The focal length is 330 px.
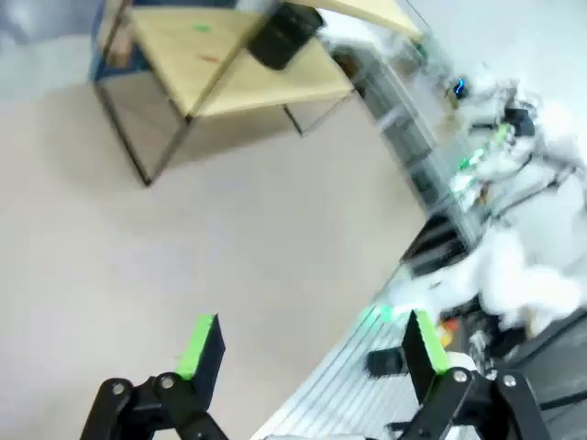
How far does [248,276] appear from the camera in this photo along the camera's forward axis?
522 millimetres

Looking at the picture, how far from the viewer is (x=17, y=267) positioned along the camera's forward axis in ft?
0.955

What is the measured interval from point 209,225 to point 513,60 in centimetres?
372.6

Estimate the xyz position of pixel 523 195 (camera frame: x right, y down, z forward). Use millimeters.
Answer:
(1789, -335, 2232)

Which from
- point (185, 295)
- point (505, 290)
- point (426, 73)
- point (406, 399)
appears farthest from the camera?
point (426, 73)

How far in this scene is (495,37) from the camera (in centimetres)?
264.9

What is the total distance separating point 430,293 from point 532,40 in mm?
3362

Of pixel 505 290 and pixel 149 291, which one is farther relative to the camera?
pixel 505 290

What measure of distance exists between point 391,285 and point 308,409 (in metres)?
0.525

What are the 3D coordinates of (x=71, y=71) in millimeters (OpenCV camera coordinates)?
(-1333, -961, 1420)

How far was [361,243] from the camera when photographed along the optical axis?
0.772m

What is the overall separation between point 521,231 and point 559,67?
6.720 ft

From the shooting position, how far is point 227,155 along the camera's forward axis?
584 mm

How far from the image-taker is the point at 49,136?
1.199 ft

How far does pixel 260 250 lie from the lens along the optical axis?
559 mm

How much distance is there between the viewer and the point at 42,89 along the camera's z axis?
1.269 m

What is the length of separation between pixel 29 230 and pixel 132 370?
0.219 m

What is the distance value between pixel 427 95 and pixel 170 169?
2.195 m

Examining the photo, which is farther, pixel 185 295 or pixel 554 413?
pixel 554 413

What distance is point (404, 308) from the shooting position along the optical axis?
0.994 metres

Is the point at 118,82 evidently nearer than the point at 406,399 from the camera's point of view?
Yes

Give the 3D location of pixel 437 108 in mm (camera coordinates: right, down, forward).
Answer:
(1002, -946, 2167)

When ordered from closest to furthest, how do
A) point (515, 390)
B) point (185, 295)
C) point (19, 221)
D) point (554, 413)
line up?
point (515, 390), point (19, 221), point (185, 295), point (554, 413)
